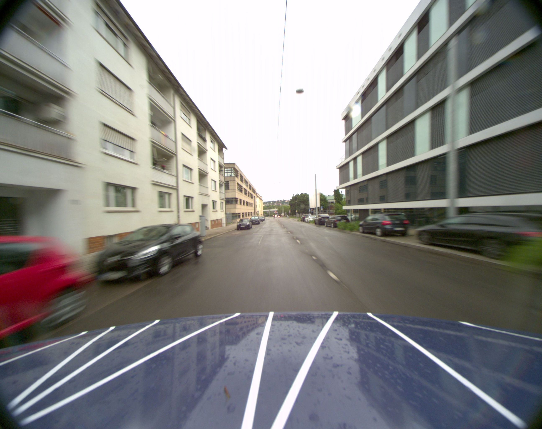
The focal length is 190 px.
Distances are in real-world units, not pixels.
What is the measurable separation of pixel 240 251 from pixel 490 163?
14087mm

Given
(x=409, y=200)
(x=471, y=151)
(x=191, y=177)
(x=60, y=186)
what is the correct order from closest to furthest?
(x=60, y=186) → (x=471, y=151) → (x=409, y=200) → (x=191, y=177)

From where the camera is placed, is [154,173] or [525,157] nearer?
[525,157]

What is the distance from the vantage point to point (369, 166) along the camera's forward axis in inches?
910

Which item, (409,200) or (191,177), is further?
(191,177)

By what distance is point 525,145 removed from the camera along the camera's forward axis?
8773mm

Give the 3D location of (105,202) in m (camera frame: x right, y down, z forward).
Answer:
(-8.21, -0.71, 9.38)

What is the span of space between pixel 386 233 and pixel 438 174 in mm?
6413

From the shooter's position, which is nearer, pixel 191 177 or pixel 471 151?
pixel 471 151

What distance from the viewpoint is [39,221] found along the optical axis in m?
7.11

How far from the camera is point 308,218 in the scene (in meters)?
37.1

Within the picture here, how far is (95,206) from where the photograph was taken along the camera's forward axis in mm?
8395

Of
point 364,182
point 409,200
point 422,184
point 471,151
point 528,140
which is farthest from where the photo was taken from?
point 364,182

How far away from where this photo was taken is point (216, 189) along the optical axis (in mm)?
26628

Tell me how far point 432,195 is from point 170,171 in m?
20.0

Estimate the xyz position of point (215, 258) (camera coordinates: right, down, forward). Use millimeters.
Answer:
(-2368, 1750, 7924)

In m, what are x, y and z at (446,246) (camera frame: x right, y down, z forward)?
(7.01, 1.18, 7.66)

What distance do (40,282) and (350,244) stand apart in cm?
1058

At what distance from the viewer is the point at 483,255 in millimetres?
6771

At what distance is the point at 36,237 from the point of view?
7118 mm

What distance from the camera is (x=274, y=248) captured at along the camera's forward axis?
9815 mm

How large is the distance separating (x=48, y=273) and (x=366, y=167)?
88.8 feet

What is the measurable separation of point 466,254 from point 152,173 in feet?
53.9
